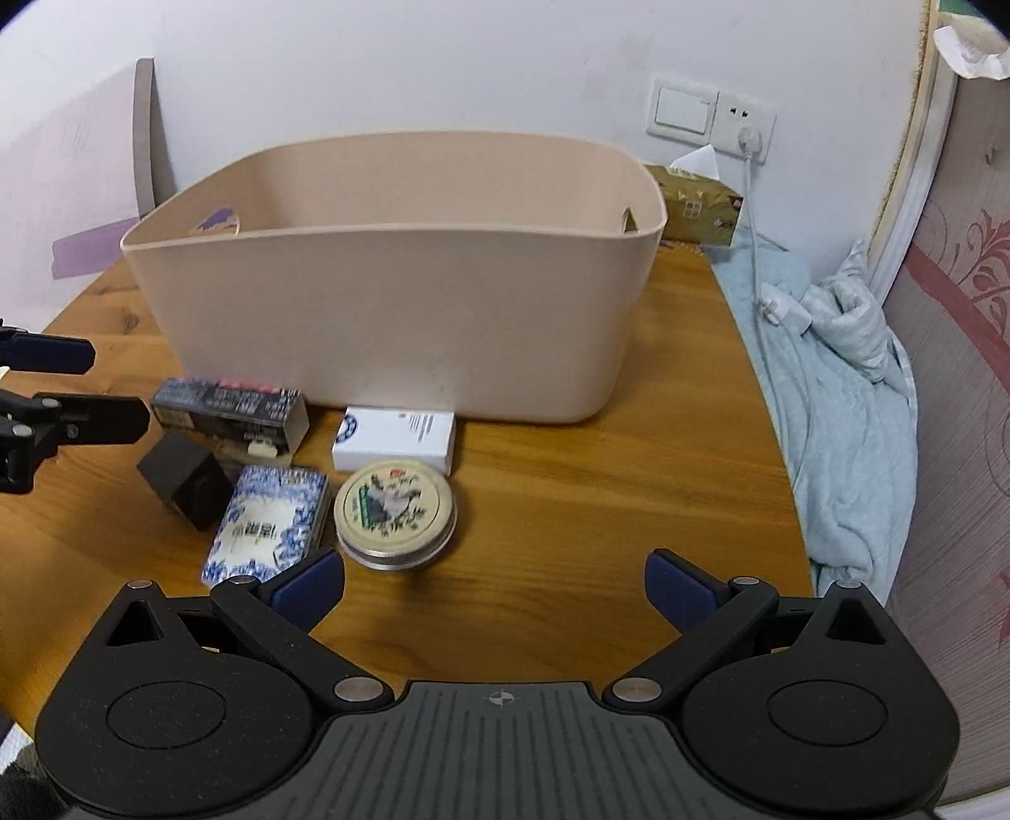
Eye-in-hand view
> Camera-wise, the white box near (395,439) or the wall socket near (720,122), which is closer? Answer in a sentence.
Measured from the camera, the closer of the white box near (395,439) and the wall socket near (720,122) is the white box.
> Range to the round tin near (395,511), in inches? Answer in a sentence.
The round tin near (395,511) appears at a camera distance of 7.7 in.
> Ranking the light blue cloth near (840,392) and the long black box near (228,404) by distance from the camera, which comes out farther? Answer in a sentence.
Depth comparison of the light blue cloth near (840,392) and the long black box near (228,404): the farther is the light blue cloth.
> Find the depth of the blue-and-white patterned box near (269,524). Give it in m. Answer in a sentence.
From the viewpoint of this photo, the blue-and-white patterned box near (269,524) is 0.185 m away.
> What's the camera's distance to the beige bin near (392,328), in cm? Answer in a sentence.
The beige bin near (392,328) has a depth from the camera of 20.1 cm.
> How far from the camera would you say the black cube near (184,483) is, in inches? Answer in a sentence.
In this image, the depth of the black cube near (184,483) is roughly 7.4 in.
